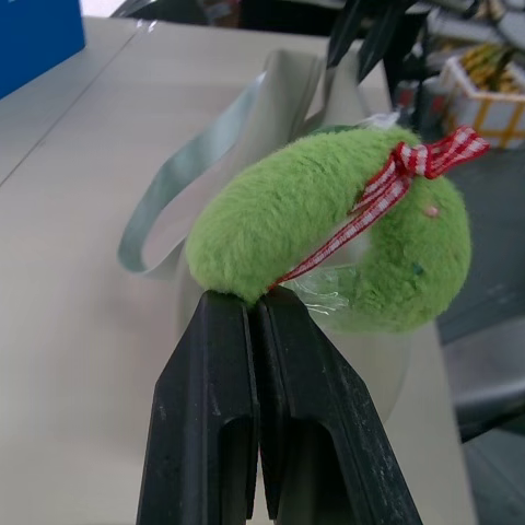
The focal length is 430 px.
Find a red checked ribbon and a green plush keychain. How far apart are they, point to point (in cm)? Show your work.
Red checked ribbon: pixel (428, 161), depth ~ 8.0 cm
Green plush keychain: pixel (255, 240), depth ~ 8.0 cm
Gap across the image ~ 3.5 cm
Depth gap = 8.0 - 8.0 = 0.0 cm
Total distance = sqrt(gap across the image**2 + depth gap**2) = sqrt(3.5**2 + 0.0**2) = 3.5 cm
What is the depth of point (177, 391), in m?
0.06
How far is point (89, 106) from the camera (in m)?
0.52
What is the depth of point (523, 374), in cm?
42.3
